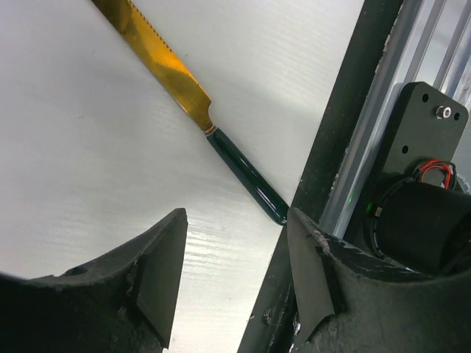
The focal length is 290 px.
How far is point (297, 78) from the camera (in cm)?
18.1
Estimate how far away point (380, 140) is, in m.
0.216
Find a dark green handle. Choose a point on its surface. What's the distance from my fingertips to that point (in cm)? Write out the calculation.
Where the fingertips would meet: pixel (235, 213), depth ≈ 14.9 cm
Dark green handle: pixel (260, 190), depth ≈ 18.1 cm
Ahead = object depth - fingertip depth = 18.1 - 14.9 = 3.2 cm
Right of the fingertips ≈ 1.6 cm
Down from the fingertips ≈ -1.0 cm
Total distance = √(ahead² + right² + down²) = √(3.2² + 1.6² + (-1.0)²) = 3.7 cm
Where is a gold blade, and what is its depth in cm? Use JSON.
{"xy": [123, 15], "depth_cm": 14.0}
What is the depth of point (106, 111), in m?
0.148
